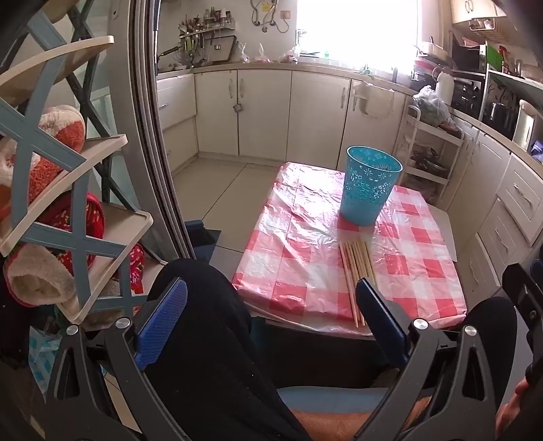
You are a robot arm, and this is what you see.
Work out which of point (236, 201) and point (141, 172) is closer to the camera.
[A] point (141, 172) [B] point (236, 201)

A

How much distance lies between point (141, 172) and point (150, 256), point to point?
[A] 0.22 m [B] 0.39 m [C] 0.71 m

A

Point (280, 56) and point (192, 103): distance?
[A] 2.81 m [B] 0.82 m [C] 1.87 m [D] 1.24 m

B

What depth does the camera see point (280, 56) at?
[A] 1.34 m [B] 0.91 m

A

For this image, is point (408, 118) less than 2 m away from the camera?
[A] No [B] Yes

B

